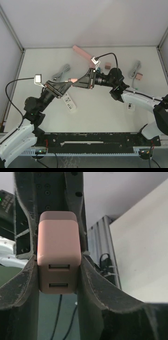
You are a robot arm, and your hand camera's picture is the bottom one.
Planning a pinch grasp on the plug at x=58, y=250: how wide is it? I need it in mm.
Looks like 25 mm.

How long is the plug at x=58, y=250 physically? I need it in mm.
I'd say 54 mm.

How far away from the viewer does the plug at x=58, y=250 sit? I need it in mm.
It's roughly 114 mm from the lens.

